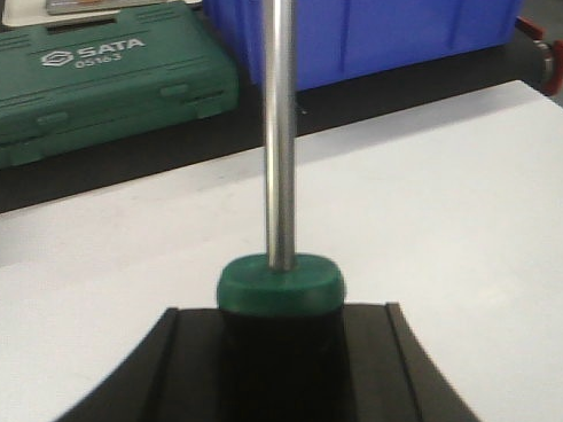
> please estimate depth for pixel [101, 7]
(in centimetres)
108.3 centimetres
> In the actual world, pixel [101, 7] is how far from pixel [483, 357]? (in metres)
0.926 metres
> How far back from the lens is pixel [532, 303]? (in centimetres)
59.3 centimetres
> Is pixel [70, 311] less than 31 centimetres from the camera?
No
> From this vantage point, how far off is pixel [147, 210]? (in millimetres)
718 millimetres
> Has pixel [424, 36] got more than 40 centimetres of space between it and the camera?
Yes
